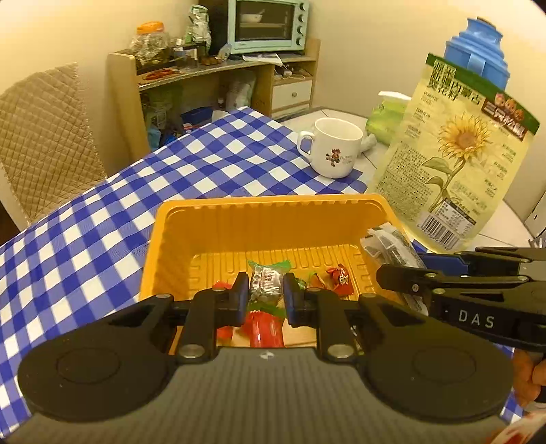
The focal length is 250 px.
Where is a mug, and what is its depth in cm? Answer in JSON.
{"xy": [336, 139], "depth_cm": 36.8}
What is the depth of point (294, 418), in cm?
3.8
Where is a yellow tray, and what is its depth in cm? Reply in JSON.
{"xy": [203, 241], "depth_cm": 29.5}
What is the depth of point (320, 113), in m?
0.646
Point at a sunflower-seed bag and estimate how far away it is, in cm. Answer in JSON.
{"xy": [452, 161], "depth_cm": 27.7}
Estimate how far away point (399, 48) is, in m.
0.778
